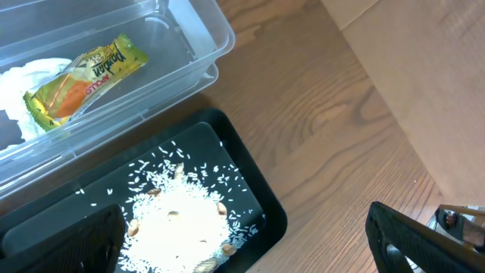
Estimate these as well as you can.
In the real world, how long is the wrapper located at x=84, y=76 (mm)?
132 mm

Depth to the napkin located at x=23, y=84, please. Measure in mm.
240 mm

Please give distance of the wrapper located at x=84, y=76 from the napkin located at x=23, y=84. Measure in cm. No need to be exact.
5 cm

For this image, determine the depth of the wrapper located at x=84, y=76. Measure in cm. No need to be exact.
26 cm

